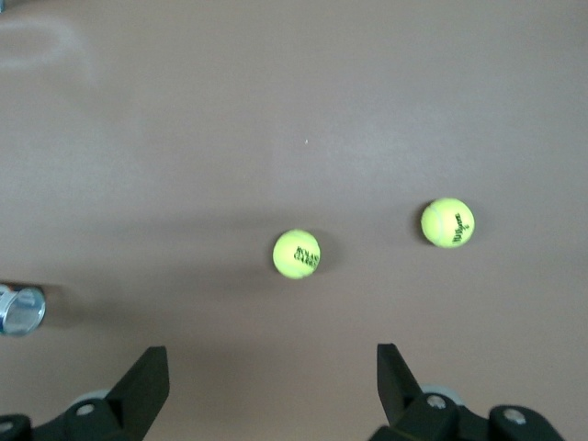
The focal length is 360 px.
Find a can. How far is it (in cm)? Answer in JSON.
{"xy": [20, 309], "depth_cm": 56.4}
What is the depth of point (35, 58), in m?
0.55
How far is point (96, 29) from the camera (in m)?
0.54
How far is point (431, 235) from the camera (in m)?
0.49
